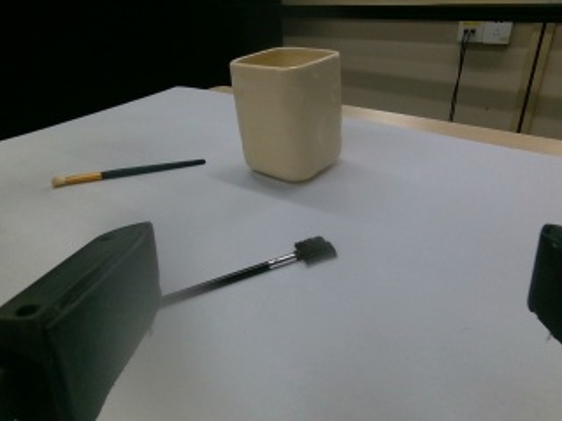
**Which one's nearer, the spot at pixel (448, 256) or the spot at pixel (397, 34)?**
Of the two, the spot at pixel (448, 256) and the spot at pixel (397, 34), the one nearest the camera is the spot at pixel (448, 256).

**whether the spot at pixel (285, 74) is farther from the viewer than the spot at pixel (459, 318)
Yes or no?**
yes

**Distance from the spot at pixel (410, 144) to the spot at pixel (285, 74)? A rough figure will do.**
The direct distance between the spot at pixel (285, 74) and the spot at pixel (410, 144) works out to 187mm.

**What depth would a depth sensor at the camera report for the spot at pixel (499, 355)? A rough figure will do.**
The spot at pixel (499, 355) has a depth from the camera of 192mm.

